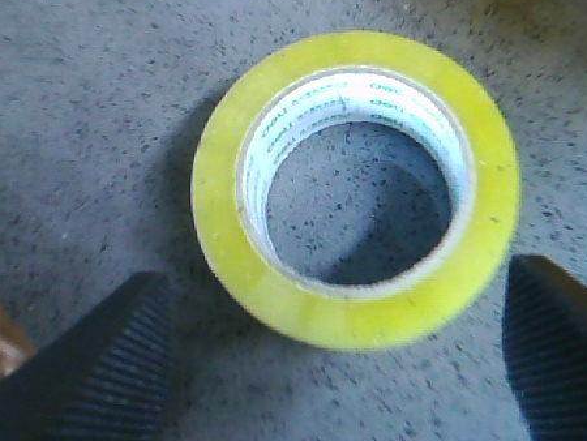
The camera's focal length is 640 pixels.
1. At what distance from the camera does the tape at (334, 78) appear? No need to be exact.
~24 cm
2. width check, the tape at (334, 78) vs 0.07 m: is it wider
Yes
